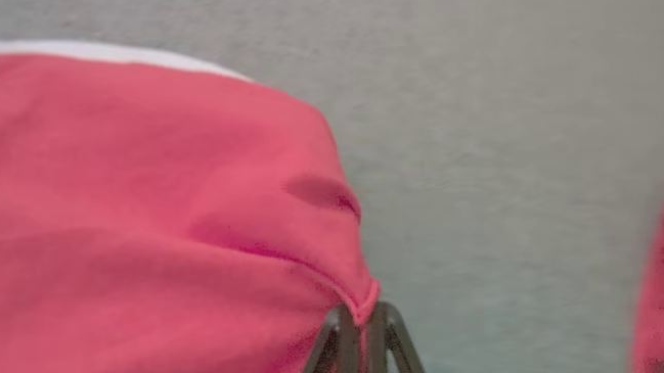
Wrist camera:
Check the photo: how much farther is the point at 538,167 than the point at 480,363, in millimetres? Reply in plain English. Answer: My estimate is 54 millimeters.
Guess how far the point at 452,63 is from the lens. (Unit: millimetres) Reply in plain English. Answer: 246 millimeters or so.
How much farther off is the point at 554,310 than the point at 65,175, in millimetres? Reply in plain English. Answer: Around 34 millimeters deeper.
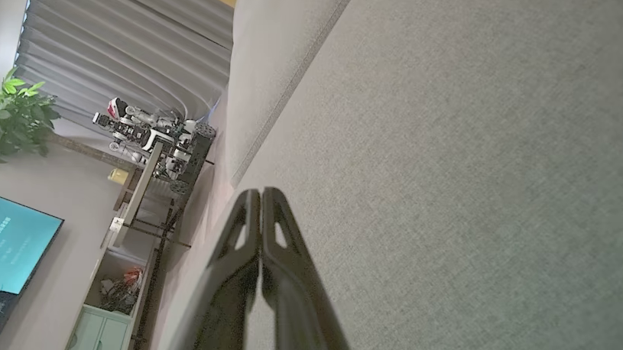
Guess how far the point at 53,34 is from the lens. (Unit: millimetres) Reply in plain English. Answer: 3524 millimeters or so.
How much farther off is the point at 102,78 than the point at 254,247, in millimetres? Reply in plain English. Answer: Around 3802 millimeters deeper.
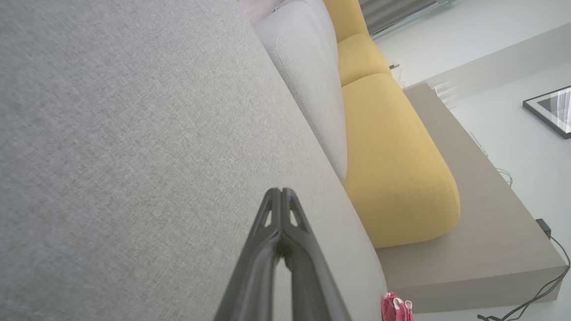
Guess how far the point at 490,123 is from the lens. (Unit: millimetres) Reply in plain English. Answer: 1644 millimeters or so.
How much farther off is the point at 368,197 than the point at 203,212, in millimetres? Reply in plain English. Answer: Around 678 millimeters deeper.
